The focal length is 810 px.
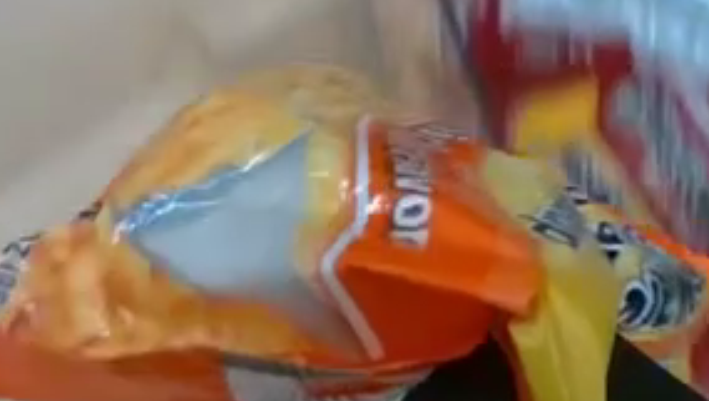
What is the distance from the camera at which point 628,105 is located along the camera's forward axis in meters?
0.224

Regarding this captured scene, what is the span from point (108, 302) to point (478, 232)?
0.049m

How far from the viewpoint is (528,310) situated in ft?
0.288

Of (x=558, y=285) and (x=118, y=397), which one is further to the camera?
(x=118, y=397)

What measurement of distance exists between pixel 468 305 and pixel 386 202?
0.056 ft

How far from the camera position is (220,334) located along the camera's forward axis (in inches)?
4.01

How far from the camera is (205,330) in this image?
0.336 ft

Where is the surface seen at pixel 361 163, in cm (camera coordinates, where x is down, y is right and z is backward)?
(-0.5, 0.1, -10.5)

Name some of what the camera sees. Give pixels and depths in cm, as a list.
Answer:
- orange packet (302, 255): 9.9 cm
- red-and-white packets (672, 70): 23.1 cm

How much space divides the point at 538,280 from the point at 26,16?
0.290 metres

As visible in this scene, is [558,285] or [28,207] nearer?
[558,285]

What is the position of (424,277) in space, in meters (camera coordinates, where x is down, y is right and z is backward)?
(0.009, 0.008, -0.092)

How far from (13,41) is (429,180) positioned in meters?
0.265

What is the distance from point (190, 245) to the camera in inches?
4.15

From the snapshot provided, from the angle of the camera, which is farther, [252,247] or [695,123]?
[695,123]

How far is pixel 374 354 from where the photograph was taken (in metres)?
0.098

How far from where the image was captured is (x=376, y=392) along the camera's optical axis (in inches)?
4.02

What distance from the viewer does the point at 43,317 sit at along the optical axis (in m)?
0.111
